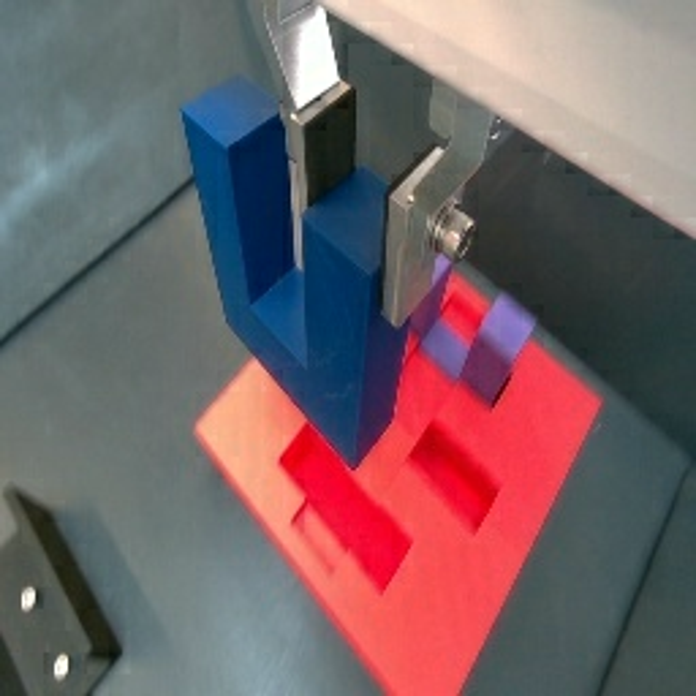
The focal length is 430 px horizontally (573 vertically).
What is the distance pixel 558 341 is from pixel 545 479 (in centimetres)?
14.9

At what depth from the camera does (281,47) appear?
12.0 cm

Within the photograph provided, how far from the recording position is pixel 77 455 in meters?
0.376

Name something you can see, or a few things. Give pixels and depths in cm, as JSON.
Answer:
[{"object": "board", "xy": [517, 477], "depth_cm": 31.5}]

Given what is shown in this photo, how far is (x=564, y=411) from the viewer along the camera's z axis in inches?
13.16

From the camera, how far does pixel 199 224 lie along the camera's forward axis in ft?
1.563

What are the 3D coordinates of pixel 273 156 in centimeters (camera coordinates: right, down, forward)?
(-2.8, -5.9, 17.4)

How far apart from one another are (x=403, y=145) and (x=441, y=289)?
175 mm

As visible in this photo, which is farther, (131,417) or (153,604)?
(131,417)

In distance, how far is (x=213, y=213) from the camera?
18.7cm

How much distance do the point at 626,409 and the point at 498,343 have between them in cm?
19.1

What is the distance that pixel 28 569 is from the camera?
33.3cm

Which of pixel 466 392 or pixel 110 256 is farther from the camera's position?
pixel 110 256

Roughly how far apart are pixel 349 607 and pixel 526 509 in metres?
0.138

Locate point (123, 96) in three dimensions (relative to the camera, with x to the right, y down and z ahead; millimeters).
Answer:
(-235, -204, 456)

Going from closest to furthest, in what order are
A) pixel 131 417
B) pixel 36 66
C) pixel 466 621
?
pixel 466 621 → pixel 131 417 → pixel 36 66

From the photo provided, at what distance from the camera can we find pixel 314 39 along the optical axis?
12.6 centimetres

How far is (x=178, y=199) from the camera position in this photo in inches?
19.32
